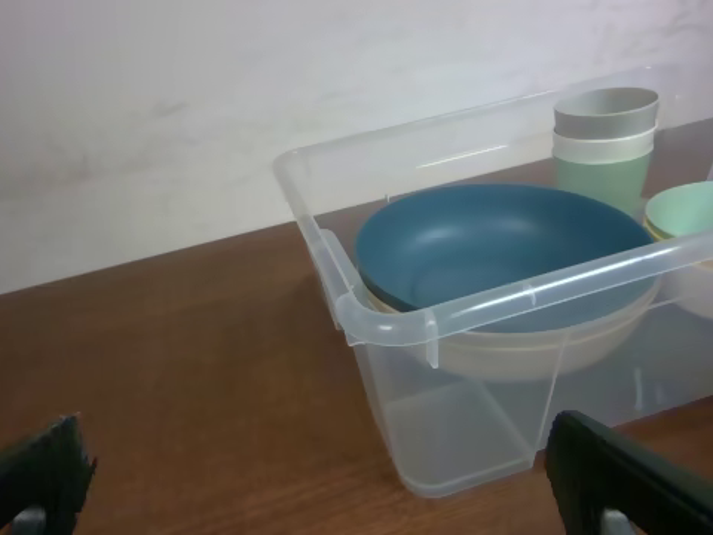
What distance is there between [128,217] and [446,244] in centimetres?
39.0

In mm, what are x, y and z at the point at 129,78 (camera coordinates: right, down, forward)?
(-248, -208, 509)

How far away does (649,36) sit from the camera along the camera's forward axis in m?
0.64

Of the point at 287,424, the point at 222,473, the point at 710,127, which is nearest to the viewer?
the point at 222,473

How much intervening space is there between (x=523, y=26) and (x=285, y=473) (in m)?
0.57

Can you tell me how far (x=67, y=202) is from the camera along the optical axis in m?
0.55

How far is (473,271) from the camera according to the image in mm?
405

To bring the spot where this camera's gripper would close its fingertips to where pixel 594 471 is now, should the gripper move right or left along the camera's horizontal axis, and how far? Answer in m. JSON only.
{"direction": "right", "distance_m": 0.047}

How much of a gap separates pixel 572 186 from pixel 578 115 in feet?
0.20

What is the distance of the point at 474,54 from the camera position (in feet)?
1.95

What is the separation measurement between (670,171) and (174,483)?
1.758 feet

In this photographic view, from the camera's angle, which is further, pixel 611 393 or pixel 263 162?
pixel 263 162

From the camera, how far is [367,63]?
56.6 centimetres

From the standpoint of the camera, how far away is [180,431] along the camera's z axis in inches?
13.10

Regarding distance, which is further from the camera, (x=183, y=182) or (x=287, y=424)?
(x=183, y=182)

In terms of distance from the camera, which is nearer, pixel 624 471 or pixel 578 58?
pixel 624 471

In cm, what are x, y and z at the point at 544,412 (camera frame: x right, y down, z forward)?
(9.5, 7.4, 25.3)

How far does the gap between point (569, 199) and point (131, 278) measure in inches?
18.40

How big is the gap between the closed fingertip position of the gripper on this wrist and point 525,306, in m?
0.12

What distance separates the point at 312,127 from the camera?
0.58 m

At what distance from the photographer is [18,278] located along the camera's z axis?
0.57 meters

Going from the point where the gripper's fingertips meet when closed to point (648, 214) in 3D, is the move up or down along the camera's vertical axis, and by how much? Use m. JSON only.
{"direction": "up", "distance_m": 0.072}

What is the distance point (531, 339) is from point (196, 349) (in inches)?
11.57

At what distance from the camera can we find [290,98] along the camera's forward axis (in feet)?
1.84

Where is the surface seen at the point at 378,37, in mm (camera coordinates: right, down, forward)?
(24, -264, 557)

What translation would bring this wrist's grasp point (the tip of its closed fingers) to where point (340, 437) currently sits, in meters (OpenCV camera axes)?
(-0.003, 0.076, 0.216)

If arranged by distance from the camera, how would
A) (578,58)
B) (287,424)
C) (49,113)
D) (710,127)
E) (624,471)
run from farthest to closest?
(710,127) > (578,58) > (49,113) > (287,424) > (624,471)
